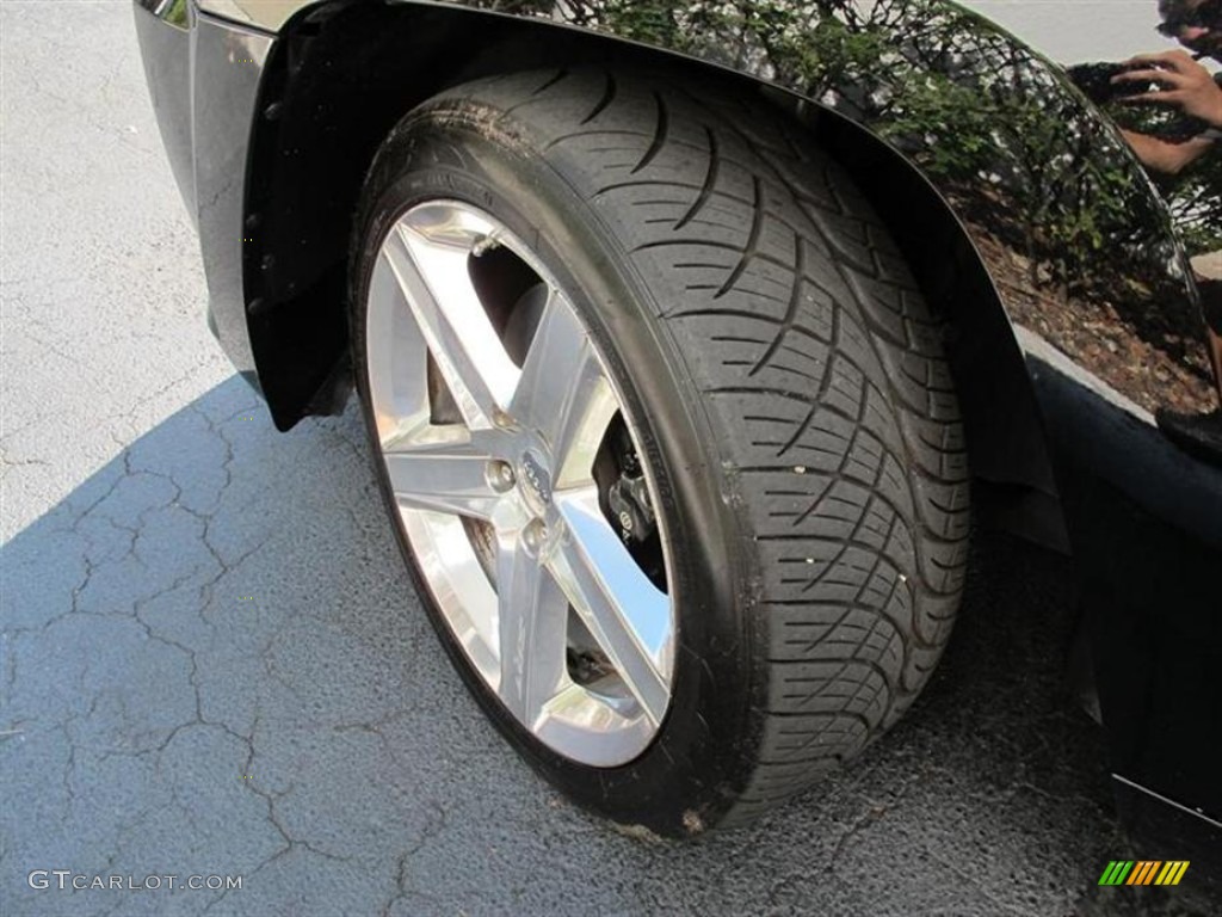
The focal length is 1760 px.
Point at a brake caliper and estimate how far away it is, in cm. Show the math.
Location: (631, 499)
Edge pixels: (628, 443), (637, 542)
Size in pixels = √((637 − 628)² + (542 − 443)²) = 99 px
Physical size ≈ 10.0 cm
Depth = focal length × physical size ÷ size in pixels = 1760 × 10.0 ÷ 99 = 177.8 cm
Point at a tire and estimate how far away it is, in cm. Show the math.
Location: (707, 418)
Edge pixels: (548, 77), (804, 785)
Size in pixels = √((804 − 548)² + (785 − 77)²) = 753 px
Physical size ≈ 68.3 cm
Depth = focal length × physical size ÷ size in pixels = 1760 × 68.3 ÷ 753 = 159.6 cm
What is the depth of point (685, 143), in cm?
157.8
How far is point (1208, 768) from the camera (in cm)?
145.6
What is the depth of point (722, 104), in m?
1.61
